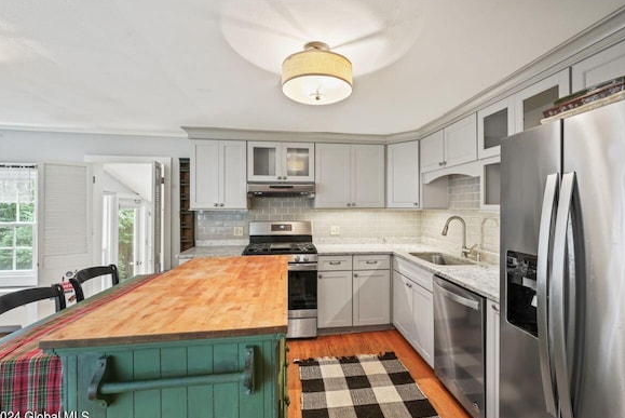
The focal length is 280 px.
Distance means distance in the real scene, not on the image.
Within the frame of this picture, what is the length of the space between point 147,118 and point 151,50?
5.12 feet

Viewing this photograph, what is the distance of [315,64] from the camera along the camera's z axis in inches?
53.8

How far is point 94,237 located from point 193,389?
10.9 ft

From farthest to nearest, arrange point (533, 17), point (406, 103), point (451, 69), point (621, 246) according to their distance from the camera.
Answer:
point (406, 103)
point (451, 69)
point (533, 17)
point (621, 246)

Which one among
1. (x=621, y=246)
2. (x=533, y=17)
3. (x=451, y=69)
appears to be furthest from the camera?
(x=451, y=69)

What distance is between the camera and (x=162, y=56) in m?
1.75

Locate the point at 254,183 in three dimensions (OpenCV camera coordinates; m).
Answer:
(-0.69, -0.31, 3.38)

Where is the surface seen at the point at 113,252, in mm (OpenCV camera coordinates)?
(-2879, 629, 4190)

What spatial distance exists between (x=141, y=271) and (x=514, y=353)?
17.6ft

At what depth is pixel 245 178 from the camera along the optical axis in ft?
11.1

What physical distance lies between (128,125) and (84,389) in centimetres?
318

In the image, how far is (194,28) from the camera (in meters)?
1.46

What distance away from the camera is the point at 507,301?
4.46 ft

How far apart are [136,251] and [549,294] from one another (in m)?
5.73

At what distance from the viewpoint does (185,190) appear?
147 inches

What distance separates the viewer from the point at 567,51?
1473mm

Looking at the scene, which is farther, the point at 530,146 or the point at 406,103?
the point at 406,103

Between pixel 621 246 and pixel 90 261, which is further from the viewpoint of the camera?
pixel 90 261

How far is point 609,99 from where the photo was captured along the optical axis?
0.95 meters

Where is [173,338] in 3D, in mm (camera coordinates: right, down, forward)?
(-438, 411, 903)

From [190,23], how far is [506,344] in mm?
2279

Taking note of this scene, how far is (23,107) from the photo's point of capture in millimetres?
2767

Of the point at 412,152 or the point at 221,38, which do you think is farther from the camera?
the point at 412,152
